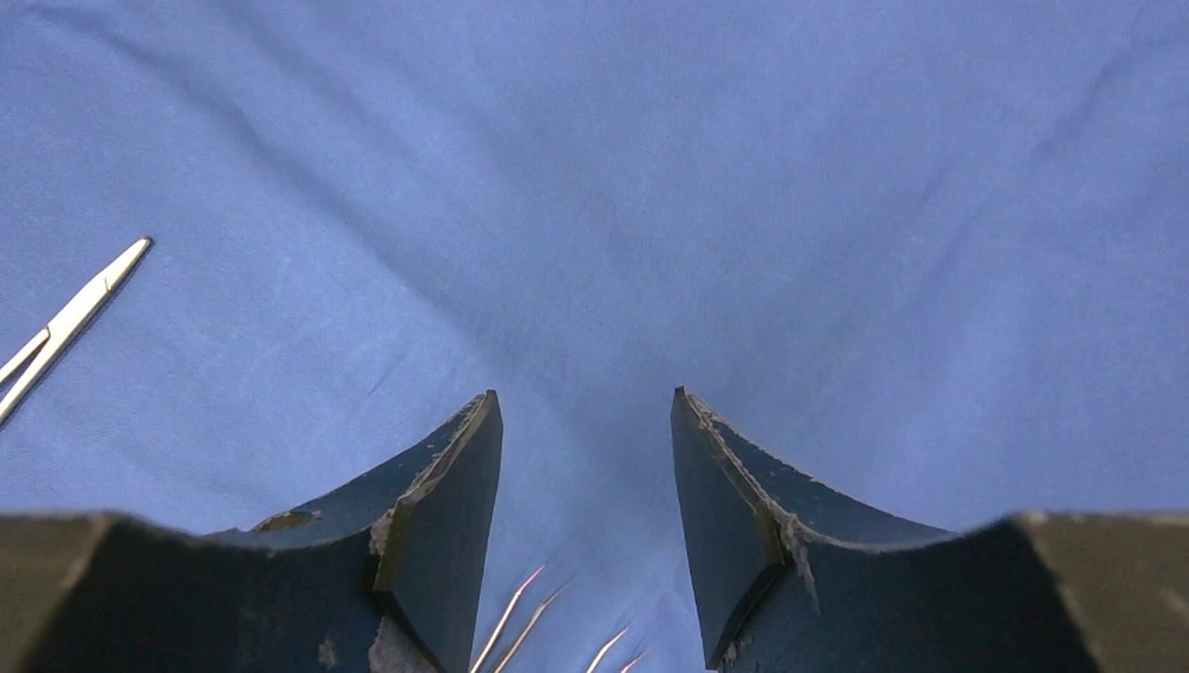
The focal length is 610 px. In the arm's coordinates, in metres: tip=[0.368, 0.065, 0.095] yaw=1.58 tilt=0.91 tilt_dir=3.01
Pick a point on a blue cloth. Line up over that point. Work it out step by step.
Blue cloth: at (819, 209)
Spot straight below the gripper: (548, 385)
Offset right in the image ~ 0.111 m
Offset up in the image ~ 0.070 m
Image right, in the arm's axes = (cos(yaw), sin(yaw)) = (cos(1.58), sin(1.58)) = (-0.009, 1.000)
Image up, in the arm's axes = (-sin(yaw), cos(yaw)) = (-1.000, -0.009)
Move = offset right * image right + offset up * image up = 0.111 * (-0.009, 1.000) + 0.070 * (-1.000, -0.009) = (-0.071, 0.110) m
Goal = tip + move = (0.368, 0.065) + (-0.071, 0.110) = (0.297, 0.175) m
Length of the move = sqrt((-0.071)**2 + 0.110**2) = 0.131 m
Lined up before the move (within 0.02 m)? 0.131 >= 0.02, so no
